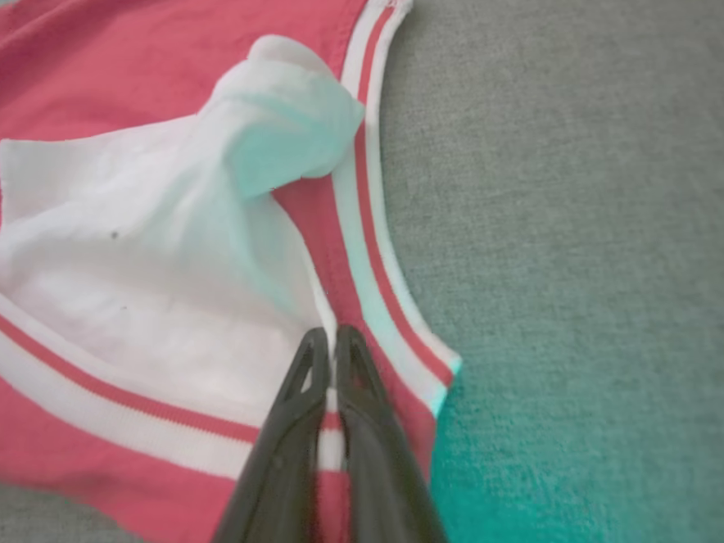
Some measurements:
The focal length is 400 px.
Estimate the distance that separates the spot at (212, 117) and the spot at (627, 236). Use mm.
Roughly 114 mm
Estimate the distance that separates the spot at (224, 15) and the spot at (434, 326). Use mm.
Roughly 152 mm
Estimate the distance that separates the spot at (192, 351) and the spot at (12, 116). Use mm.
Roughly 150 mm
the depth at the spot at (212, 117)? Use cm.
Roughly 10.6 cm
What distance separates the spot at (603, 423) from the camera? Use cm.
Roughly 9.6 cm
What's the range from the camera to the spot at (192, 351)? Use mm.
Roughly 107 mm
